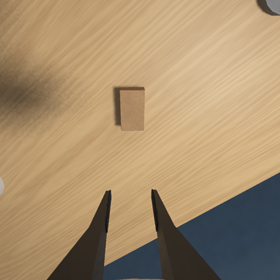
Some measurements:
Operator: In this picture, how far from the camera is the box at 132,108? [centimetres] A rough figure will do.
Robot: 32
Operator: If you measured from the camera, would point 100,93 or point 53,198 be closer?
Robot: point 100,93
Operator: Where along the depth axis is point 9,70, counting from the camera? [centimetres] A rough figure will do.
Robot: 30
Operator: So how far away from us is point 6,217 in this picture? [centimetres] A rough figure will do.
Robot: 45
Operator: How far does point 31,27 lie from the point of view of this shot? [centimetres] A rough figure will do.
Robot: 28
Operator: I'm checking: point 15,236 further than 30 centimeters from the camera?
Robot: yes
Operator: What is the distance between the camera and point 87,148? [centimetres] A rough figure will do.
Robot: 37
